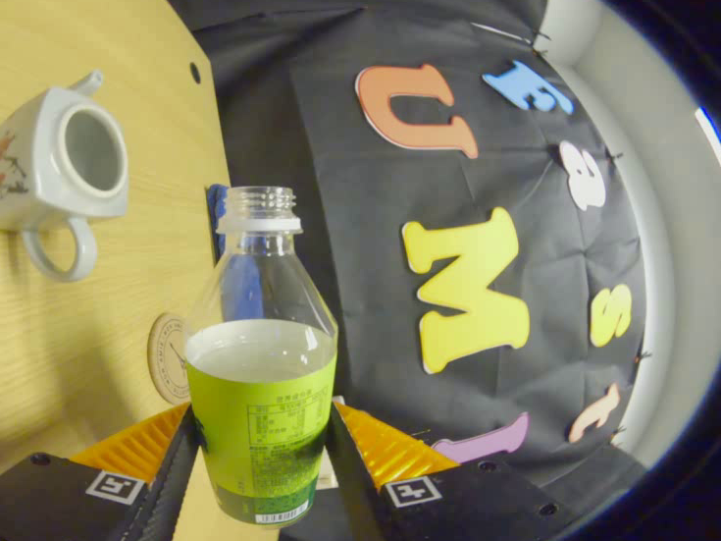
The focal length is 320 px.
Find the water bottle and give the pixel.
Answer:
[261, 369]

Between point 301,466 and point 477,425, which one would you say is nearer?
point 301,466

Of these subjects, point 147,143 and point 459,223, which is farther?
point 459,223

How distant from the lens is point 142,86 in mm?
237

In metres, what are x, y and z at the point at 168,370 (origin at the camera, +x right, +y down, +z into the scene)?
(-0.148, 0.094, 0.204)

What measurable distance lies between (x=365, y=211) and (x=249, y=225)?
1.892 feet

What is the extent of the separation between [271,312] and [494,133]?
925mm

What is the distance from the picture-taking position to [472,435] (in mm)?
675

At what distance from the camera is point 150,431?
8.5cm

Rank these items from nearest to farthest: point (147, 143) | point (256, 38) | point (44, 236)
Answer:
point (44, 236)
point (147, 143)
point (256, 38)

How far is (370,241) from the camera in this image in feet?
2.182

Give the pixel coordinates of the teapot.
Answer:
(50, 162)

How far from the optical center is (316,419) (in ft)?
0.364

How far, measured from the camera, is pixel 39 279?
98mm

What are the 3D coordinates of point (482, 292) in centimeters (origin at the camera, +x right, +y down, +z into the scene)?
(29.7, 5.7, 71.4)

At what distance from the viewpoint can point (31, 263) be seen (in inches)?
3.65

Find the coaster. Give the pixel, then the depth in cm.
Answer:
(167, 359), 20.7 cm

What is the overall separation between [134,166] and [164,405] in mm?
240

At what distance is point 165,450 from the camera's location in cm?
7.7

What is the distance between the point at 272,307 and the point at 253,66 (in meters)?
0.836
